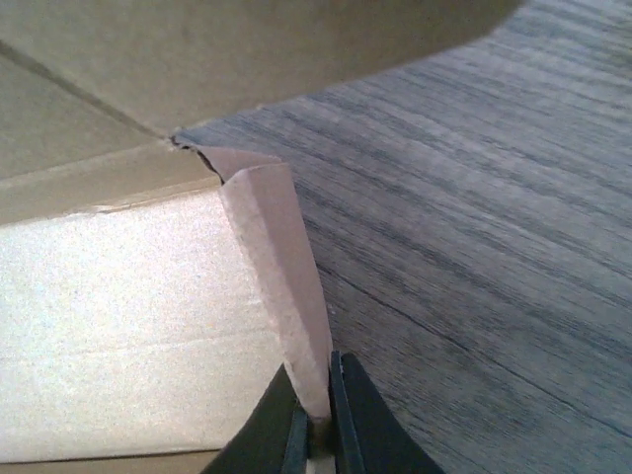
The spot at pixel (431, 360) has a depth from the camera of 0.128 meters.
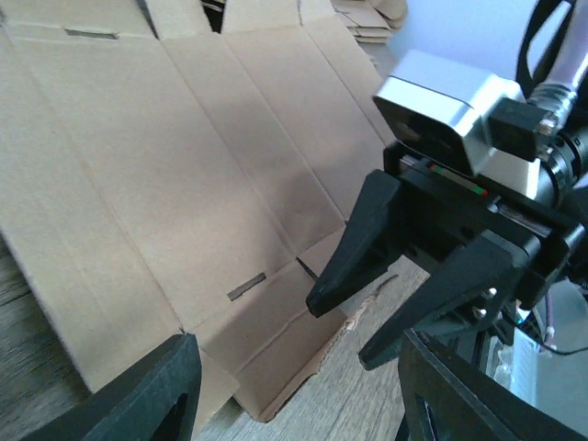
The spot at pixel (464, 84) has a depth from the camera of 0.123 meters.
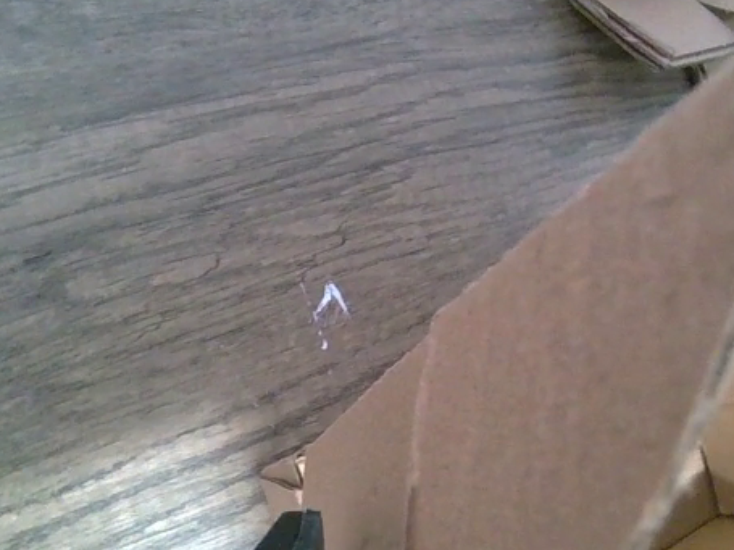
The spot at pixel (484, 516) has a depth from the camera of 0.066 meters.
